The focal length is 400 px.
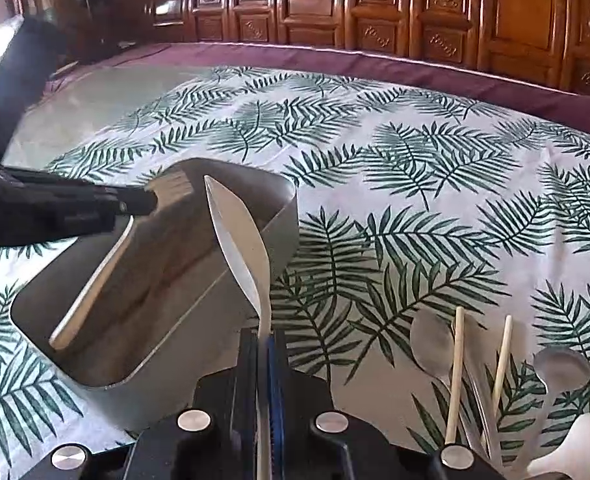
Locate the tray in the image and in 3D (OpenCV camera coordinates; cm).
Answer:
[134, 390], at (-8.0, 7.6, 18.0)

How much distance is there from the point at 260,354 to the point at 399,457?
2.06 inches

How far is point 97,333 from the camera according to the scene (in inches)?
10.21

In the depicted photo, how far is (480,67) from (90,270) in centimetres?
117.1

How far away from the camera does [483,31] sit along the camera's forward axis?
978 mm

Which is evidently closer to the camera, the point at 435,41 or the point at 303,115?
the point at 303,115

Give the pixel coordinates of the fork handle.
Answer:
[91,293]

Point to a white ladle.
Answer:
[582,452]

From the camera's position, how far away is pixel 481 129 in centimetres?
47.8

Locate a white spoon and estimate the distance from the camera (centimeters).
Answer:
(239, 234), 14.9 centimeters

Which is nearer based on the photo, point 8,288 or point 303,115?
point 8,288

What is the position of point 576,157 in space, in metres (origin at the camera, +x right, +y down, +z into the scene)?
(0.372, -0.107, 0.422)

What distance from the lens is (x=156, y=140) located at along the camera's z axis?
50.0cm

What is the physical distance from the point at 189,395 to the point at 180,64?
1.257 meters

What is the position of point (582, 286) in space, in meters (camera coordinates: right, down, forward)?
(0.239, 0.037, 0.267)

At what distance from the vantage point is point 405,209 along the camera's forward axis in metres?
0.354

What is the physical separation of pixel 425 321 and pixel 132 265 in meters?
0.229

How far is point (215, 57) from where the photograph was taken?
122.9 centimetres

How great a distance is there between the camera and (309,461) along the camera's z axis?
72 mm

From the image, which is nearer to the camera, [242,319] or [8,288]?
[242,319]

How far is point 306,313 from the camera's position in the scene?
0.272 metres
